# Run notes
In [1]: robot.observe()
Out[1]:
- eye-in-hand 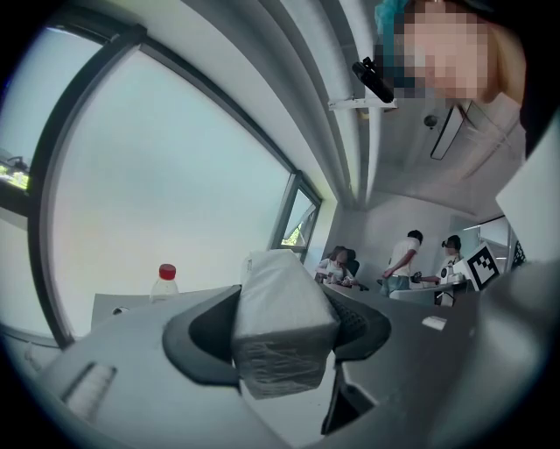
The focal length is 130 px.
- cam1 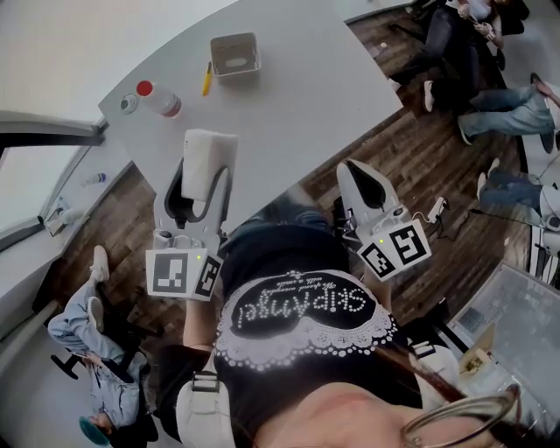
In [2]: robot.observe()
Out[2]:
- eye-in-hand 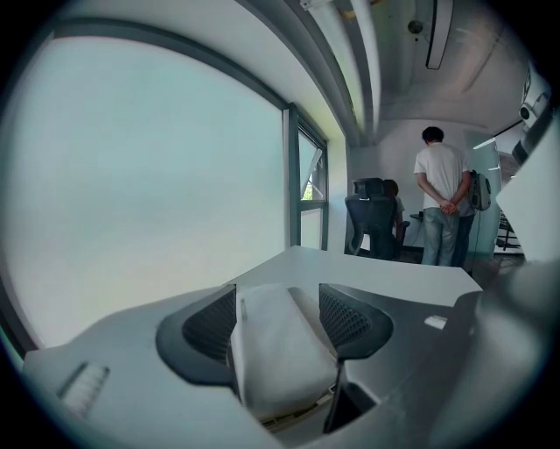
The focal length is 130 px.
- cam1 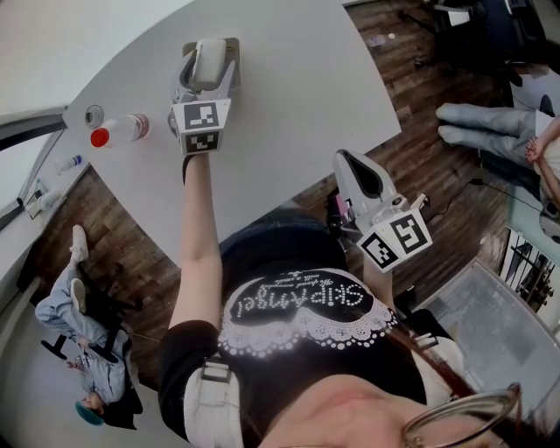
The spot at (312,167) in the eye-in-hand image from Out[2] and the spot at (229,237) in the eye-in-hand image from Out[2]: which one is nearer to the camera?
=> The spot at (229,237) in the eye-in-hand image from Out[2]
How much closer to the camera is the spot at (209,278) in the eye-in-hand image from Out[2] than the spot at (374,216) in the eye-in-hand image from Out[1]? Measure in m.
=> 1.83 m
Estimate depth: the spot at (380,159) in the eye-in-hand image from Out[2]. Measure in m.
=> 1.91 m
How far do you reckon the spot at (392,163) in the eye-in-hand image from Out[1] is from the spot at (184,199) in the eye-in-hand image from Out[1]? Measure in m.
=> 3.81 m
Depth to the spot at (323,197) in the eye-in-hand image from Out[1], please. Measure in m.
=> 2.01 m
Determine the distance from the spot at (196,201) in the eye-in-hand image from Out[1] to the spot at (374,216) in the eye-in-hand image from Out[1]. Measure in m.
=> 2.99 m
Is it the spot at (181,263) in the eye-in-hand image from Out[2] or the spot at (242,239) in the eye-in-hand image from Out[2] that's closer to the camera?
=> The spot at (181,263) in the eye-in-hand image from Out[2]
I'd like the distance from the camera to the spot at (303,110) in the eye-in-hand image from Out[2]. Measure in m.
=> 0.97 m
